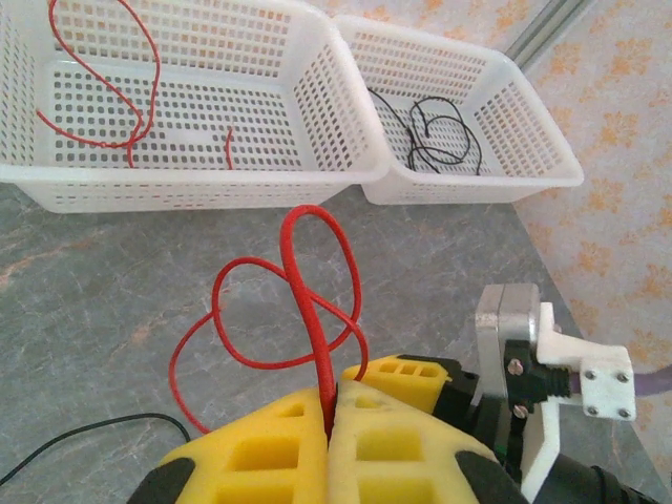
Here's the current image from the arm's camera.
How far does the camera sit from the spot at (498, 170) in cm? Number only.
66.9
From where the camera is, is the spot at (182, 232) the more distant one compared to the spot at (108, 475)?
Yes
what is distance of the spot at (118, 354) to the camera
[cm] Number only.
33.6
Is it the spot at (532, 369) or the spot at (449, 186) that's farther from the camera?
spot at (449, 186)
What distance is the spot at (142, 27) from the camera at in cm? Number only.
44.4
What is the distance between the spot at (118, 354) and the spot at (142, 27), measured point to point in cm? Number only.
34.6
